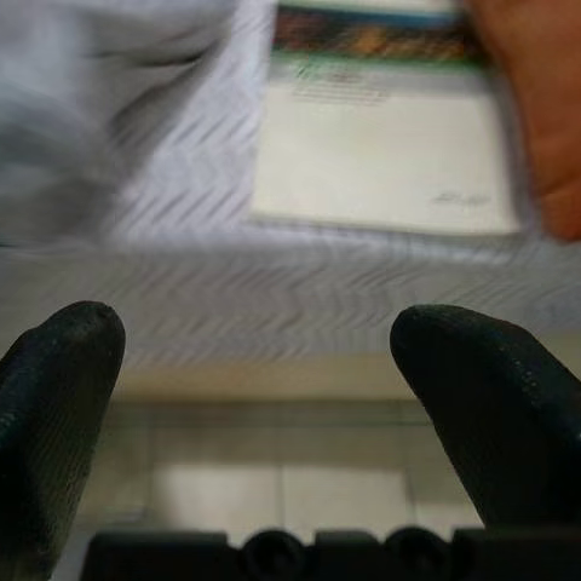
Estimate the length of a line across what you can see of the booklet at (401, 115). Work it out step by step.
Real span ~ 20.0 cm
Opposite edges: (265, 104), (504, 125)
Span in the image = sqrt((504 - 265)**2 + (125 - 104)**2) = 240 px
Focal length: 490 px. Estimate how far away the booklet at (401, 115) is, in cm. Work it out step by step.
Distance = focal length * real span / span in the image = 490 * 20.0 / 240 = 40.8 cm
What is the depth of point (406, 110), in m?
0.415
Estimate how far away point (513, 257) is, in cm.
39.1
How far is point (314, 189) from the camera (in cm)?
38.0
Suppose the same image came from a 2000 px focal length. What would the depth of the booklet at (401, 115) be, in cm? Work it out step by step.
Distance = focal length * real span / span in the image = 2000 * 20.0 / 240 = 166.7 cm
